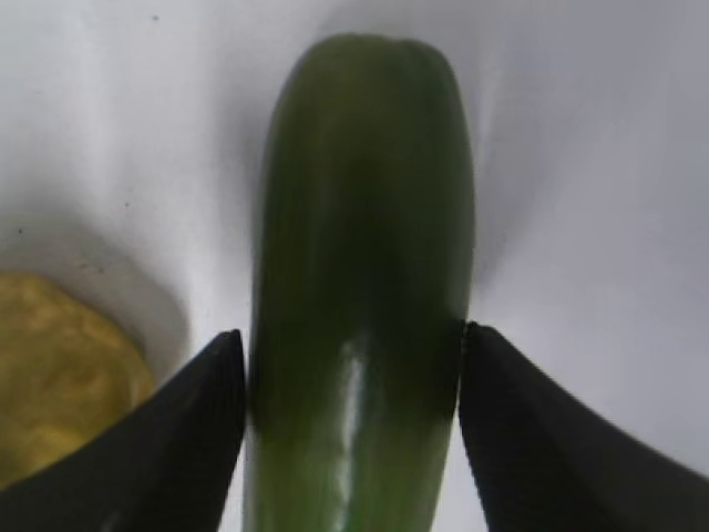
Measure the straight-line distance from the pear at (55,378) to the cucumber at (360,277). [inches] Format: JSON
Answer: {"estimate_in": 2.5}
From the camera, how far is the cucumber at (360,277)? [inches] Format: JSON
Answer: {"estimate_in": 3.9}
Give me the direct distance from the spot at (660,361) to the spot at (635,297). [inches] Format: JSON
Answer: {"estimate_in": 0.8}
camera to the pear at (55,378) distance pls
[inches] Format: JSON
Answer: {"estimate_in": 4.3}
